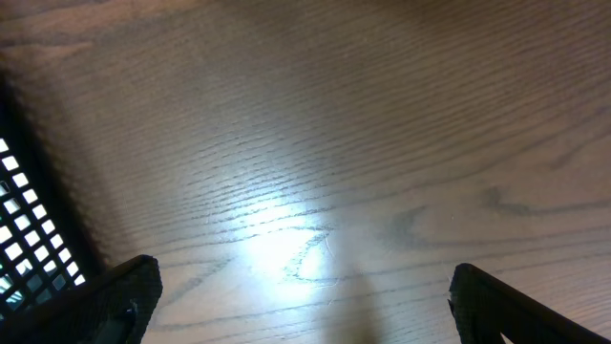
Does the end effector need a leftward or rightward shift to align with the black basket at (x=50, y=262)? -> Left.
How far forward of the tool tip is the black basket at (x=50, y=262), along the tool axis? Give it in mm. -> 94 mm.
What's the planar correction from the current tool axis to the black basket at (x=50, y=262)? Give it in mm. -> 175 mm left / 75 mm down.
